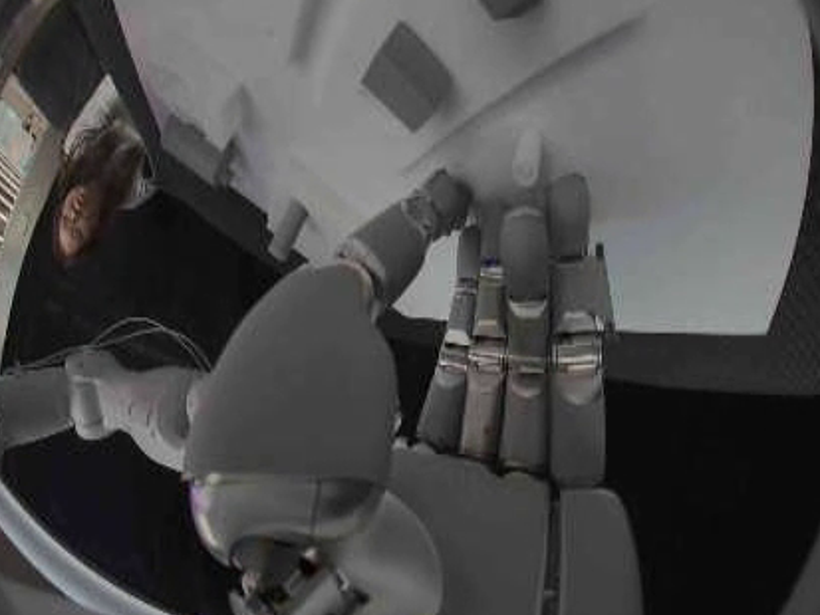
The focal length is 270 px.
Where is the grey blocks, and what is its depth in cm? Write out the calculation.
Location: (408, 76)
Edge pixels: (379, 48), (439, 109)
Size in the image = √((439 − 379)² + (109 − 48)²) = 86 px
Actual size ≈ 2.2 cm
Depth = focal length × actual size / size in the image = 270 × 2.2 / 86 = 6.9 cm
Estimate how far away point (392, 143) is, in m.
0.116
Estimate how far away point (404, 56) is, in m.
0.064
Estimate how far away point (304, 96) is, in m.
0.113
